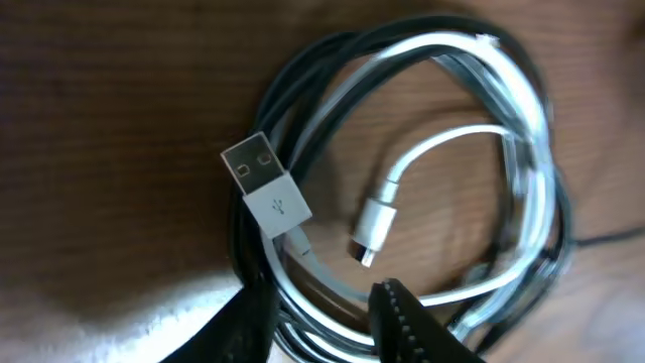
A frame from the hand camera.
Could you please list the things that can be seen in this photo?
A white USB cable, coiled black cable and black gripper fingertips.
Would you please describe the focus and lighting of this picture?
Somewhat blurry, dim at the left, with bright glare near the bottom.
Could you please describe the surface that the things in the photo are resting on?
They are resting on a shiny, dark brown surface that looks like wood.
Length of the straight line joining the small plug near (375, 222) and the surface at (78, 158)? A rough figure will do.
4 inches
